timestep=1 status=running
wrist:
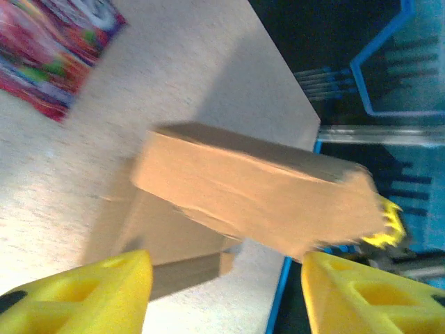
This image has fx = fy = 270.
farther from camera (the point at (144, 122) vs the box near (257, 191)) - The point at (144, 122)
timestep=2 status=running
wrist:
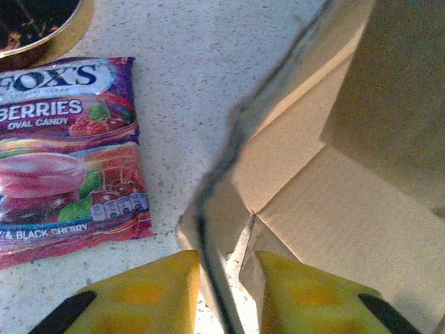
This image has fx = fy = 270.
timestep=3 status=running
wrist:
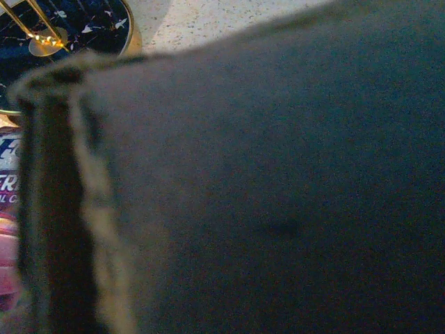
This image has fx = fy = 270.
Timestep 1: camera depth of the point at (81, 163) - 0.318 m
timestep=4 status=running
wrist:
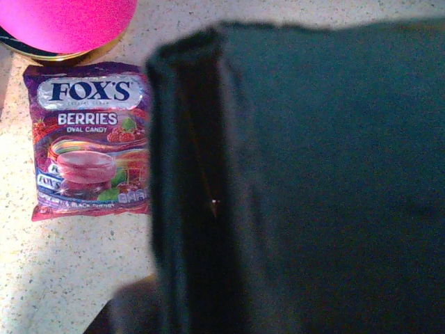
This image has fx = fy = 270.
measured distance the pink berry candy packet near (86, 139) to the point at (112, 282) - 0.155 m
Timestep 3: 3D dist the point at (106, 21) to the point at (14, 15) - 0.080 m
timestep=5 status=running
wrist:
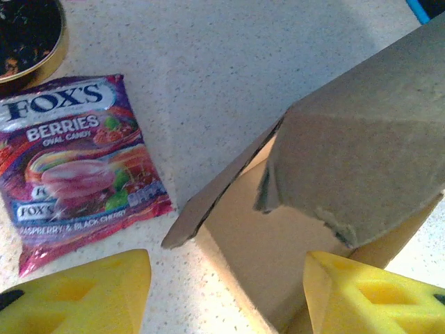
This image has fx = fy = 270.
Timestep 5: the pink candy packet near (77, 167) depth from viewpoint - 0.216 m
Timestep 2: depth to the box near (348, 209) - 0.231 m
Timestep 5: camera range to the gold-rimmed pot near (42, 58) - 0.249 m
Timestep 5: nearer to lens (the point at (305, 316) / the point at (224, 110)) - The point at (305, 316)
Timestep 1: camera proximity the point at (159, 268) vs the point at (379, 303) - The point at (379, 303)
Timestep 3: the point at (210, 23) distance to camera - 0.250 m
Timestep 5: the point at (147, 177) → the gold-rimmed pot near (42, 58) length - 0.149 m
